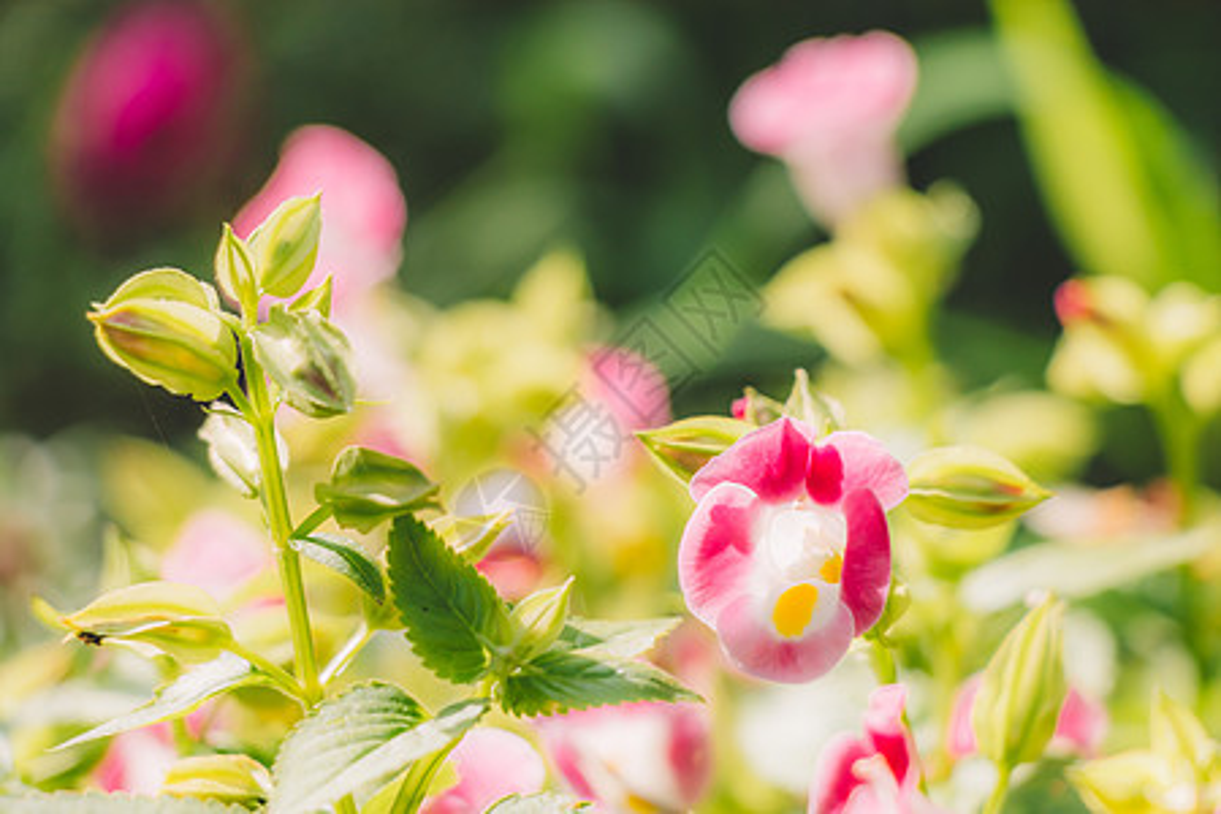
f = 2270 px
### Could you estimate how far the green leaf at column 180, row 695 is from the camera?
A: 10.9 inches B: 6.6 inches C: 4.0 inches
A

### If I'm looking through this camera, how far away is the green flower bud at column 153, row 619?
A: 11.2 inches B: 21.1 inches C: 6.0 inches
A

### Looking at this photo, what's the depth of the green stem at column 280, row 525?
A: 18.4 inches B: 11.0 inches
B

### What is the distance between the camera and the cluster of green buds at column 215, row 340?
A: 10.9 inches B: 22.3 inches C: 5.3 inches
A

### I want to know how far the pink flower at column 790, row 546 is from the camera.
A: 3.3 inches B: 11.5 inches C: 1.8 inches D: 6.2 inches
B

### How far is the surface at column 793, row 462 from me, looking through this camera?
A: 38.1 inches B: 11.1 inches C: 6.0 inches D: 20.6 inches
B

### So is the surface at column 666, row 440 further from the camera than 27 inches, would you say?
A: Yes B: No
B

